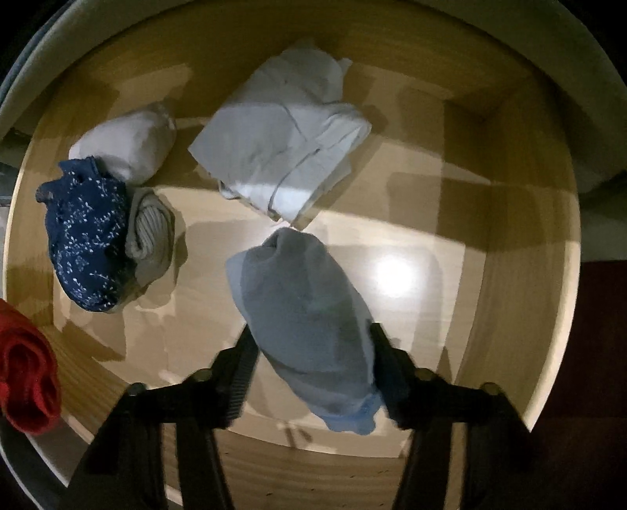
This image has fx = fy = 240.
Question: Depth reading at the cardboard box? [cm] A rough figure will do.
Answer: I can't tell, because I don't see any cardboard box.

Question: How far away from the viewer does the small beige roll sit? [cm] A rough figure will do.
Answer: About 11 cm.

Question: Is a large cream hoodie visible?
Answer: No.

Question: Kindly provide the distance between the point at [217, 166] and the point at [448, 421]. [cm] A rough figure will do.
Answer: About 15 cm.

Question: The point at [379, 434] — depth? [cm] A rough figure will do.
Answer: About 13 cm.

